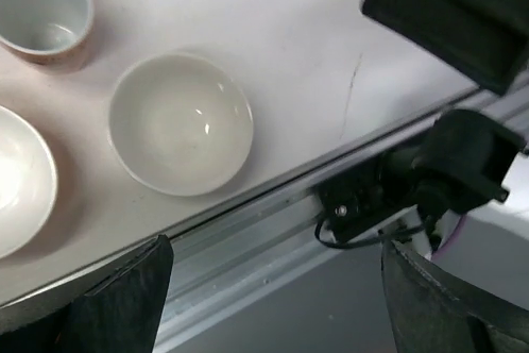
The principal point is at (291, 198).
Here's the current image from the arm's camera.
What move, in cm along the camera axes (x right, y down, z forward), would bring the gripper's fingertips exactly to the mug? -18.7, -16.4, 16.0
